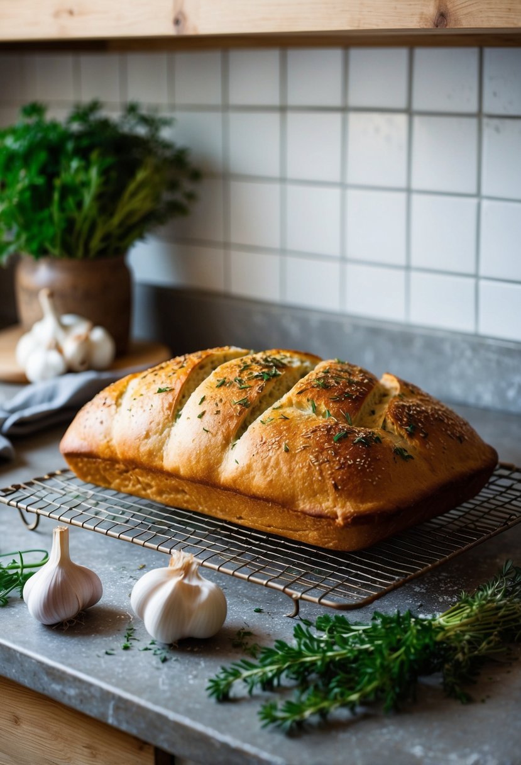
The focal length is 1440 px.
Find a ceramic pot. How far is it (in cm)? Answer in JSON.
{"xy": [77, 291], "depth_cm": 135.5}
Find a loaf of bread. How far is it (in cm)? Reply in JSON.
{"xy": [280, 445], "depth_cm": 97.8}
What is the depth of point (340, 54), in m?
1.282
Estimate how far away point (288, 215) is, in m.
1.365
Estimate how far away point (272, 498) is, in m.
0.968
